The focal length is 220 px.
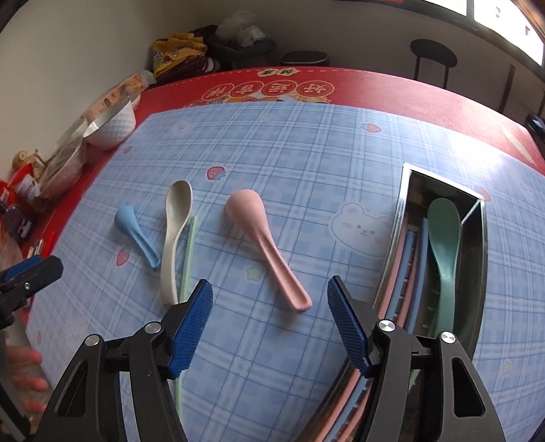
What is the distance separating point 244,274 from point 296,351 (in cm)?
8.1

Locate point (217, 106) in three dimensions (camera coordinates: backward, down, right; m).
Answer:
(-0.386, -0.224, -0.106)

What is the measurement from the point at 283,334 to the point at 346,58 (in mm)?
1246

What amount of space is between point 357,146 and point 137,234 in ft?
0.956

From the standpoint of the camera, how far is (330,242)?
195 mm

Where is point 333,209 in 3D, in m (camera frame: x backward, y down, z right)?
(-0.213, -0.011, 0.060)

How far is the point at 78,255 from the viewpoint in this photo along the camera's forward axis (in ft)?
0.818

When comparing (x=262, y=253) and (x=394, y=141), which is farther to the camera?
(x=394, y=141)

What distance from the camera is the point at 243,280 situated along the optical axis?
190 millimetres

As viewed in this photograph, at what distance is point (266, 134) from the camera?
29.9 centimetres

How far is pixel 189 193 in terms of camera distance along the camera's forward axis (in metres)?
0.237

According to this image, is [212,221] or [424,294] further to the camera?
[212,221]

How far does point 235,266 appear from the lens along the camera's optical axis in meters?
0.199

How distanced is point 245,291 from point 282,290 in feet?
0.113

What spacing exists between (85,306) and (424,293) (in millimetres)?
383

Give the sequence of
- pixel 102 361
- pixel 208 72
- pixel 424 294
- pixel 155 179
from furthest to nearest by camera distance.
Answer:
pixel 208 72 → pixel 155 179 → pixel 424 294 → pixel 102 361

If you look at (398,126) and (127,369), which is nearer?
(127,369)

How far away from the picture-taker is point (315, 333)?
0.155m

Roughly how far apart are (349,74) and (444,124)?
0.235 m

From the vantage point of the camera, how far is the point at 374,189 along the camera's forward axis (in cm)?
21.8

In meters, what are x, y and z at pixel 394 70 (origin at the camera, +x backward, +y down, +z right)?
(-0.829, -0.787, 0.630)

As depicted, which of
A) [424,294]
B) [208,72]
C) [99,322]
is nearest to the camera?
[424,294]

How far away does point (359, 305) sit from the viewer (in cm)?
8.5
